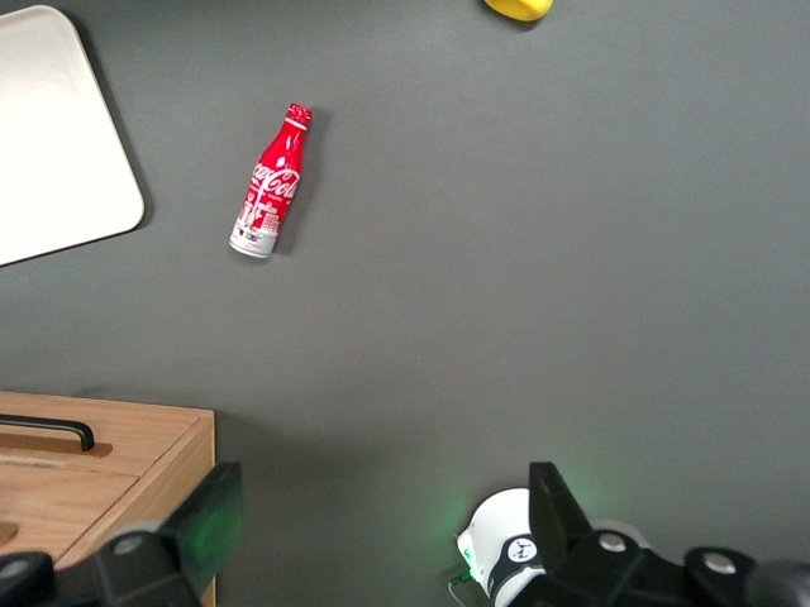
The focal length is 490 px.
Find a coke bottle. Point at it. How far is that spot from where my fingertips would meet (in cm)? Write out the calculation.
Where the fingertips would meet: pixel (380, 471), depth ≈ 15.5 cm
Coke bottle: pixel (272, 183), depth ≈ 58.3 cm
Forward = object depth - fingertip depth = 58.3 - 15.5 = 42.8 cm
Right of the fingertips ≈ -15.6 cm
Down from the fingertips ≈ -19.8 cm
Straight-line distance = sqrt(forward^2 + right^2 + down^2) = sqrt(42.8^2 + (-15.6)^2 + (-19.8)^2) = 49.7 cm
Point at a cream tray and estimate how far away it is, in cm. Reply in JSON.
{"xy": [51, 139], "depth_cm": 60.9}
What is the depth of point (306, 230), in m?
0.640
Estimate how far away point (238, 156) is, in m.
0.618
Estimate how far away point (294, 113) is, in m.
0.582
